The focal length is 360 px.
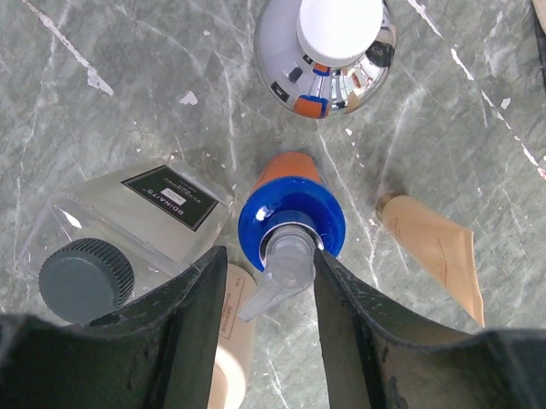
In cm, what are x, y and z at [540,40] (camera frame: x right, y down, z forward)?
(20.7, -12.7, 27.7)

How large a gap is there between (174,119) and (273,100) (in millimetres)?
85

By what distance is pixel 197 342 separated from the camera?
104mm

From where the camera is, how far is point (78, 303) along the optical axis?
0.145m

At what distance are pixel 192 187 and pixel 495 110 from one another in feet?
0.827

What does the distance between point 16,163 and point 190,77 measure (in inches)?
6.98

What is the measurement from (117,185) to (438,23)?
0.869 feet

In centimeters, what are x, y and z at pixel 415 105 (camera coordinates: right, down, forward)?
(11.7, -8.1, 29.4)

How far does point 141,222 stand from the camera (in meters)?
0.178

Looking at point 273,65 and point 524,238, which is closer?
point 273,65

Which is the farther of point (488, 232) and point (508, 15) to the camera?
point (488, 232)

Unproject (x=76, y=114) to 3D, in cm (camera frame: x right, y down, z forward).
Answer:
(-16.8, -7.7, 30.5)

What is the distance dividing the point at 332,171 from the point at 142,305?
0.798 ft

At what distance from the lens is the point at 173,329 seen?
8.3 centimetres

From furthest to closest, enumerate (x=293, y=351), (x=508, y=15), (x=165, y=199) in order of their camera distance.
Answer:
(x=293, y=351)
(x=508, y=15)
(x=165, y=199)

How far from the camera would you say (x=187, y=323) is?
0.095m

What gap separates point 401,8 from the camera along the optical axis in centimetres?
27.7

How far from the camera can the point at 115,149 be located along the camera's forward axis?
0.311m

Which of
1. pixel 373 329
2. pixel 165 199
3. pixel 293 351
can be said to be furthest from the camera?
pixel 293 351

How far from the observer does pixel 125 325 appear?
0.236 ft

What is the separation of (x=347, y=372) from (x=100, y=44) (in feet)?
1.025

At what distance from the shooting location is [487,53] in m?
0.283

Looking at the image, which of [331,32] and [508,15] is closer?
[331,32]
